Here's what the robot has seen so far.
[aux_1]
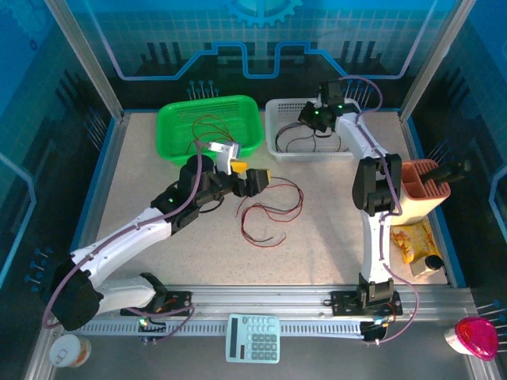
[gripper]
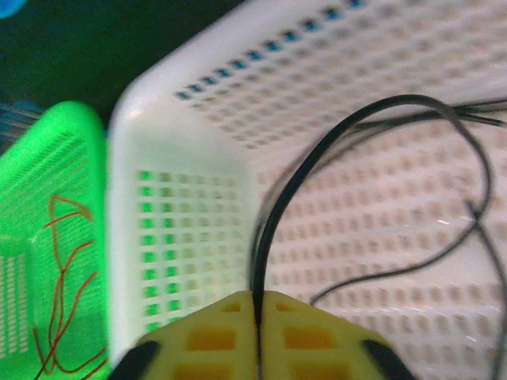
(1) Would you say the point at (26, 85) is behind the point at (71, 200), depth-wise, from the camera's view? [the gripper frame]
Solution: No
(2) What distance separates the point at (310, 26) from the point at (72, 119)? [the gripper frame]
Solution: 0.203 m
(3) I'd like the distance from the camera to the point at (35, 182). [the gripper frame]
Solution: 0.354 m
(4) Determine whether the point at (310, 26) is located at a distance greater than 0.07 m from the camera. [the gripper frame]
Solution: Yes
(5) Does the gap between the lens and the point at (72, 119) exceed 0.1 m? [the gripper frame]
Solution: Yes
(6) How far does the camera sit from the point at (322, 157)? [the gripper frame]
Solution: 0.220 m
